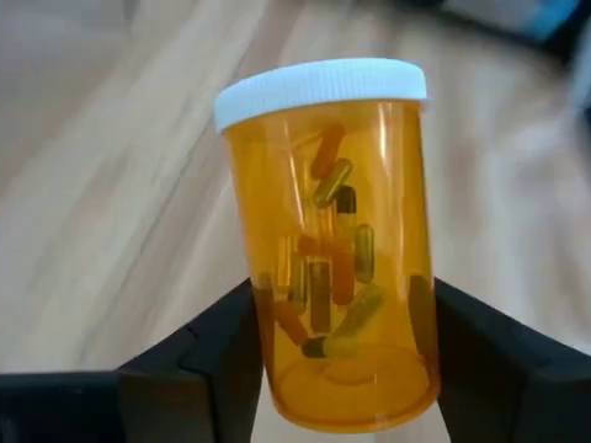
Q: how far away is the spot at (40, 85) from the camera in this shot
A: 12.6 in
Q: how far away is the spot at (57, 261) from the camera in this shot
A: 9.4 in
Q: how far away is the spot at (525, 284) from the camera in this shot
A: 12.1 in
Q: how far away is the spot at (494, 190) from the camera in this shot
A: 14.4 in
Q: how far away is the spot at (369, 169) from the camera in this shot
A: 2.9 in
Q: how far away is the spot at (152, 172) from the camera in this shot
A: 11.5 in
